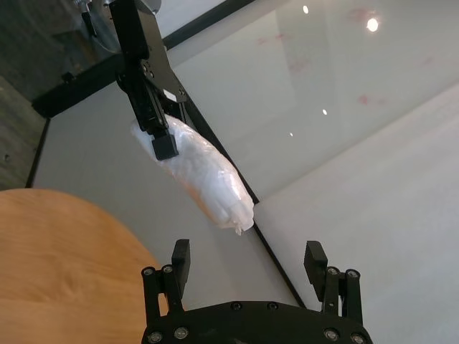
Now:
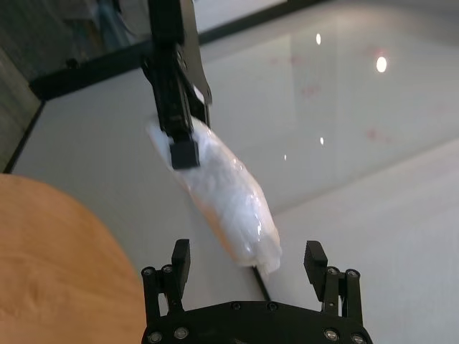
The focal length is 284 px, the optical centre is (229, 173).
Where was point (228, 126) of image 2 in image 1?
[225, 114]
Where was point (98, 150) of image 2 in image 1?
[107, 157]
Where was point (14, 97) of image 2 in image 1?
[21, 119]
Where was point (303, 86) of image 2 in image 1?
[292, 62]
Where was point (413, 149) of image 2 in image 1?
[405, 107]
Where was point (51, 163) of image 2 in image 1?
[65, 176]
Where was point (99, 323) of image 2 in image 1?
[128, 304]
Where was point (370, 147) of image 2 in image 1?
[363, 112]
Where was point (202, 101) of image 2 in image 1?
[175, 100]
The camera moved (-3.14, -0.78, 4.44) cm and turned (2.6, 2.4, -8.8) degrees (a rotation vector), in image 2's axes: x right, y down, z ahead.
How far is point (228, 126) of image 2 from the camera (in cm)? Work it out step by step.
Same point in image 1: (225, 114)
Lens distortion: small
With the camera's turn undone = (225, 114) rotated by (-2.6, -2.4, 8.8) degrees = (221, 126)
Shift in x = 221 - 228 = -7 px, too small to triangulate
Depth by eye ~ 124.3 cm
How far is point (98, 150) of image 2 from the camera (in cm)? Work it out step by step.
Same point in image 1: (107, 157)
Lens distortion: small
With the camera's turn undone = (107, 157) rotated by (-2.6, -2.4, 8.8) degrees = (96, 150)
Shift in x = 96 - 98 = -2 px, too small to triangulate
Depth by eye ~ 137.8 cm
